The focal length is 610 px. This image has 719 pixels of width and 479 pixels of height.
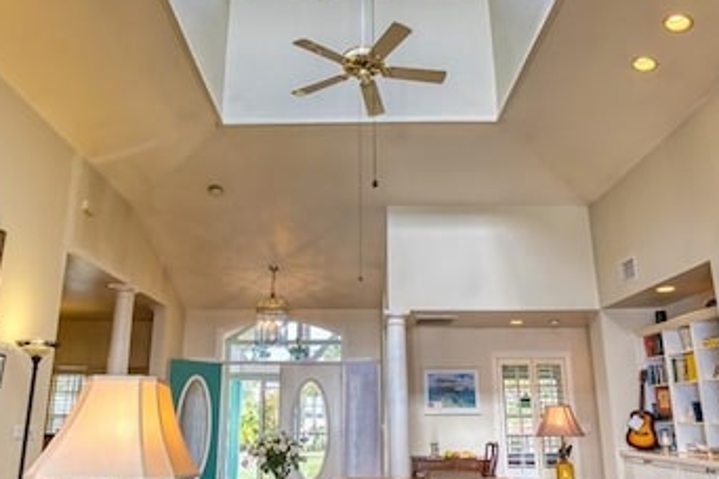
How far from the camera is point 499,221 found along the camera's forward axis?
23.5ft

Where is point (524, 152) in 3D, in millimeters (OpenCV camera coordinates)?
(1713, -904, 6472)

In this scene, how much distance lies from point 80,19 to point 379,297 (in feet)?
20.1

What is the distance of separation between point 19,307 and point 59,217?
0.97m

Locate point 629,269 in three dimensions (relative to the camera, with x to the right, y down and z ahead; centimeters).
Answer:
(269, 31, 621)

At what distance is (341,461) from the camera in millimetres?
8965

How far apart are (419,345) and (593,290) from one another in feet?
8.17

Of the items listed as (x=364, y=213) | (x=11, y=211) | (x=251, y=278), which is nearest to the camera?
(x=11, y=211)

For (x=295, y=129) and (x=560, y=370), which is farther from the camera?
(x=560, y=370)

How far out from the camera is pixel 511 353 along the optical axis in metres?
8.31

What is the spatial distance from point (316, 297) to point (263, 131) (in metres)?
3.75

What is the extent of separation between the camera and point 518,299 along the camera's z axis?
6919 mm

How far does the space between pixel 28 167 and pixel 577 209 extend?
5710 millimetres

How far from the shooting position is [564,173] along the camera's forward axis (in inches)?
261

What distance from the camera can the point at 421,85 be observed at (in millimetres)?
6159

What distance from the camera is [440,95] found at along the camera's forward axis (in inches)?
244

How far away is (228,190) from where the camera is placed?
7.13 meters

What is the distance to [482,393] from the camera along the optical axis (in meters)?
8.25

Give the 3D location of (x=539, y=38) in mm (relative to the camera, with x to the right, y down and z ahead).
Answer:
(1394, -1560, 4856)

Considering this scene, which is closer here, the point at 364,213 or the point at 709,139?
the point at 709,139

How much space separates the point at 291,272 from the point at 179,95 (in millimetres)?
3669

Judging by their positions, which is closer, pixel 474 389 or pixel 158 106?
pixel 158 106

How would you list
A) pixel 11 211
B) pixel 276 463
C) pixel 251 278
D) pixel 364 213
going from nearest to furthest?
pixel 11 211 < pixel 276 463 < pixel 364 213 < pixel 251 278
